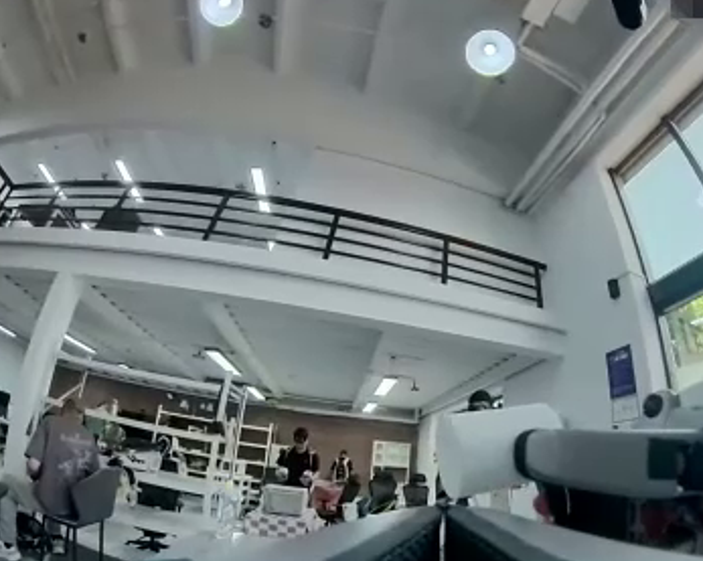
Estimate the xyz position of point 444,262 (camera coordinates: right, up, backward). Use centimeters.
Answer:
(99.1, 22.3, -326.2)

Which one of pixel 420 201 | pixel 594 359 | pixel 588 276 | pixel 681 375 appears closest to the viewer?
pixel 681 375

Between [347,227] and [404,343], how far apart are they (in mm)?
1537

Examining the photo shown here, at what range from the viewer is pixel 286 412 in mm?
6408

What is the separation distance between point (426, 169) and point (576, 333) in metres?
2.83

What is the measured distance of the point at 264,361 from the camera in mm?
5062

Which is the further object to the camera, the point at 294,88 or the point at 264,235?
the point at 294,88

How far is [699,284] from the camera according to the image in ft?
4.73

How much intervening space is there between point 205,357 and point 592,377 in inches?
185.59

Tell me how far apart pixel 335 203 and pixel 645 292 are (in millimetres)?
3379

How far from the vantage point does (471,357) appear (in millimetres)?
3826

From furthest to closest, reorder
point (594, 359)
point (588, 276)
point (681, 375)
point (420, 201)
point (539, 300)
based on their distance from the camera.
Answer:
1. point (420, 201)
2. point (539, 300)
3. point (588, 276)
4. point (594, 359)
5. point (681, 375)

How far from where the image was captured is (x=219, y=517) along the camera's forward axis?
1.00 m

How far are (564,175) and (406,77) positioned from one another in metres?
2.46

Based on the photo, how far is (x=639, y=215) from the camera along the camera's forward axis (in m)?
2.33

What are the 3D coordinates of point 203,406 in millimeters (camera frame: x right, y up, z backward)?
(-3510, -2665, -6646)

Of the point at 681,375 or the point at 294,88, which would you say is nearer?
the point at 681,375

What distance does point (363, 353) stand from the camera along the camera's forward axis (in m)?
4.09

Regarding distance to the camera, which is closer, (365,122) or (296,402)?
(365,122)

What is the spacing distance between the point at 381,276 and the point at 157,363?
5.58 metres

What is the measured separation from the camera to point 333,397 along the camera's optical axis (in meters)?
6.49

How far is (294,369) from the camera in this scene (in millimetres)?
5214

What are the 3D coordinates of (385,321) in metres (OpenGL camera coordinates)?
(0.293, -0.349, -2.677)
